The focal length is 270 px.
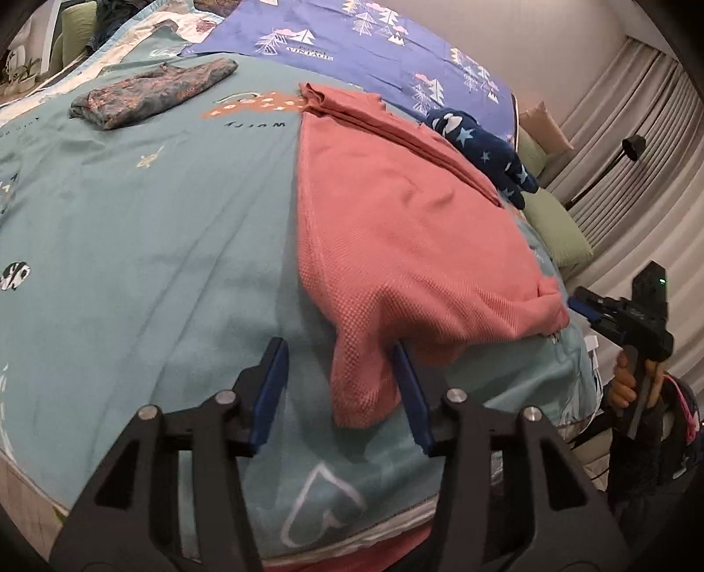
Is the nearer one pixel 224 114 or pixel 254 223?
pixel 254 223

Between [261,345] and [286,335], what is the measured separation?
0.013 metres

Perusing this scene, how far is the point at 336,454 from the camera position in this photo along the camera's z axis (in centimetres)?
10.3

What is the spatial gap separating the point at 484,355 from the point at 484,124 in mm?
1294

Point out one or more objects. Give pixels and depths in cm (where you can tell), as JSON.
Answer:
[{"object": "purple sheet", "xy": [373, 39]}, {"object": "teal bedspread", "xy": [131, 229], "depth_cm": 14.0}, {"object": "salmon-pink knit garment", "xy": [397, 212], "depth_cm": 19.2}, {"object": "folded grey patterned garment", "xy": [155, 93], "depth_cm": 27.5}, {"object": "green pillow", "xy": [553, 229], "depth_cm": 101.1}, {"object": "dark blue star-print garment", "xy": [484, 150], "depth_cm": 49.8}]

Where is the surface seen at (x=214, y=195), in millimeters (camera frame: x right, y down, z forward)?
(-87, -57, 169)

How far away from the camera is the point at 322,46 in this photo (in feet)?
2.397

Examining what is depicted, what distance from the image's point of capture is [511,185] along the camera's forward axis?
51.9 cm

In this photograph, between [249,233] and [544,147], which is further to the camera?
[544,147]

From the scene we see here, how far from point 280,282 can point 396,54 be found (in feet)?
3.937

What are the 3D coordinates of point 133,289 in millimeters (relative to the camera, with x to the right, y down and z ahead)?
(-108, 6, 111)

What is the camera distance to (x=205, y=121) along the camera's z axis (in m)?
0.262

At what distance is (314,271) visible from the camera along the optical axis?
5.17 inches

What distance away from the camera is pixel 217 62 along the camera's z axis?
0.380m

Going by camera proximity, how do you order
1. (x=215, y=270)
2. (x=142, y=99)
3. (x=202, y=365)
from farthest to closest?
(x=142, y=99)
(x=215, y=270)
(x=202, y=365)

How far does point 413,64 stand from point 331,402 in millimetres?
1261

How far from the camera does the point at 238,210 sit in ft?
0.534

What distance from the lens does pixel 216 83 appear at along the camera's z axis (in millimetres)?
382
